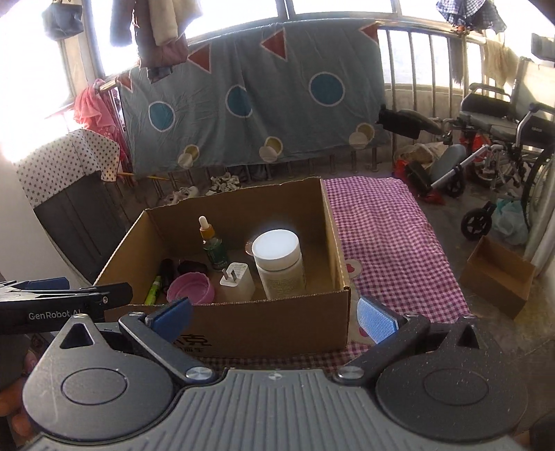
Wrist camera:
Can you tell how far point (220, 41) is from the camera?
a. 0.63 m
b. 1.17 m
b.
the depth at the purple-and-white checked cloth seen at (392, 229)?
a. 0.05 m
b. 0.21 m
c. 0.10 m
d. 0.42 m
d.
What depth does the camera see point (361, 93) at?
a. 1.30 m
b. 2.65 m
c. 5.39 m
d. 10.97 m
a.
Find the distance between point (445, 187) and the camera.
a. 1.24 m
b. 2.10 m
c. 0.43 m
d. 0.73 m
a.
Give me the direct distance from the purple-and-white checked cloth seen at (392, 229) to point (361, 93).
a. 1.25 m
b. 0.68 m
a.
